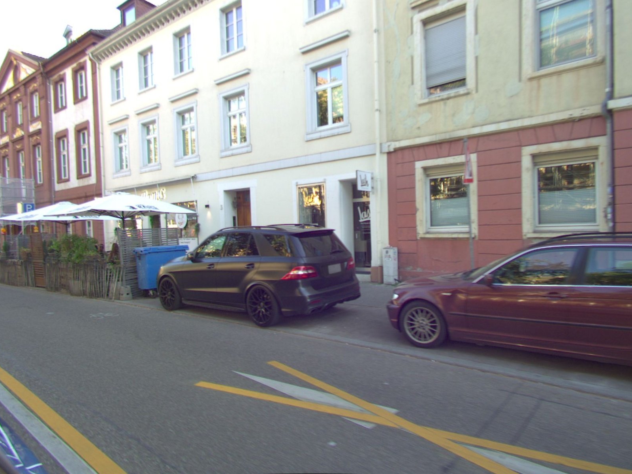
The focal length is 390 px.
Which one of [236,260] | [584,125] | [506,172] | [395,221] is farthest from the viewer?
[395,221]

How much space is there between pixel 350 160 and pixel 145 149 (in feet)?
35.2

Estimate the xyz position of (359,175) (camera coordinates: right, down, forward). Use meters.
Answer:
(1.19, -1.62, 10.71)

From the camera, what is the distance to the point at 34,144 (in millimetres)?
23488

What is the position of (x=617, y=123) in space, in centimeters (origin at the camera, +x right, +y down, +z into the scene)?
(550, -201, 720)

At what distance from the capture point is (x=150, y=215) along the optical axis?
1484 cm

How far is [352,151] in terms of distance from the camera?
10985mm

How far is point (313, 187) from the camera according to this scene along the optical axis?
1270 cm

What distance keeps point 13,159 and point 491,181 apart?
28914 millimetres

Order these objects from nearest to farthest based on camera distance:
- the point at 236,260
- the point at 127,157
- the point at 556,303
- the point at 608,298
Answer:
the point at 608,298 → the point at 556,303 → the point at 236,260 → the point at 127,157

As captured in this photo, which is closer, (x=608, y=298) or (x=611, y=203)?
(x=608, y=298)

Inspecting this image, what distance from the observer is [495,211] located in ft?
28.7

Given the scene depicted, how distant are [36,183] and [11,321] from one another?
20008 millimetres

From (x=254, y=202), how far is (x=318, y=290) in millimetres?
7461

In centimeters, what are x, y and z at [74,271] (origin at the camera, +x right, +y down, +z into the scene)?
(-712, 100, 1159)

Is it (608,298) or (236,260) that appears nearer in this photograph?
(608,298)

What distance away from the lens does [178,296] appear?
27.4 feet

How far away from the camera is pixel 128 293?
1008cm

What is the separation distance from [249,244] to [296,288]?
144 centimetres

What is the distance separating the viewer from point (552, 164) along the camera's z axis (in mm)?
8258

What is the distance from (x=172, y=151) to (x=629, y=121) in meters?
14.5

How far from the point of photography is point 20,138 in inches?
954

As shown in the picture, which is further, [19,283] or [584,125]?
[19,283]
